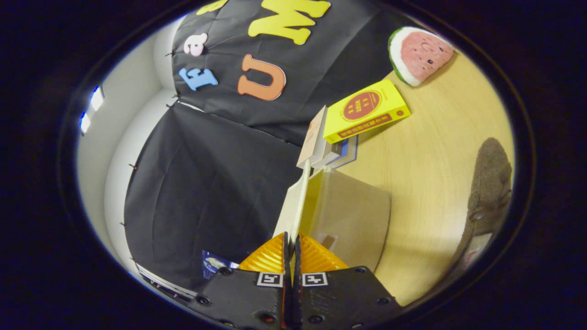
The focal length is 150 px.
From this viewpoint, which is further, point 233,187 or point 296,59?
point 233,187

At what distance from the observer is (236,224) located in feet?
3.08

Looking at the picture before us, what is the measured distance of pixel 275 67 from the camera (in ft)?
1.95

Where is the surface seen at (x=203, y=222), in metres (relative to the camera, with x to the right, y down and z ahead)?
(-0.697, 0.463, 0.854)

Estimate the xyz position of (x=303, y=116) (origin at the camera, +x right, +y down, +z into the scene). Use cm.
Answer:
(3.8, -36.7, 87.3)

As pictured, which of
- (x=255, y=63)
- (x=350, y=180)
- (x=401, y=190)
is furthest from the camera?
(x=255, y=63)

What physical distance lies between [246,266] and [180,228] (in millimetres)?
1167

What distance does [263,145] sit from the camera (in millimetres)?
1092

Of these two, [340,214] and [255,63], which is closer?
[340,214]

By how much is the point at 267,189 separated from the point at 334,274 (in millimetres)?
1016

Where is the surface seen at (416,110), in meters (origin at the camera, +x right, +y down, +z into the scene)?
(0.292, -0.162, 0.245)

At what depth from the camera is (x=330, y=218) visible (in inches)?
6.66

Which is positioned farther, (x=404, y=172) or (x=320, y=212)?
(x=404, y=172)

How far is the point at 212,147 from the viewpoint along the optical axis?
1.03 metres

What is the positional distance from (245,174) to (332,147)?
0.77m

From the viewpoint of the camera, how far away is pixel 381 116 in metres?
0.30

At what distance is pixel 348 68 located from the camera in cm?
48.6

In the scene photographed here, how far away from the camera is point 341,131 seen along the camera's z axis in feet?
1.29

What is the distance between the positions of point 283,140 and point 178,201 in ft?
3.29

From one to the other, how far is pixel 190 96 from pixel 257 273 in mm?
1598

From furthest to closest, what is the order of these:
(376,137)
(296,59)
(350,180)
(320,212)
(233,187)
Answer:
(233,187) → (296,59) → (376,137) → (350,180) → (320,212)

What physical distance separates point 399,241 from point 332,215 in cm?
15.5

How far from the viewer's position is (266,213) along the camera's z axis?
1007 millimetres
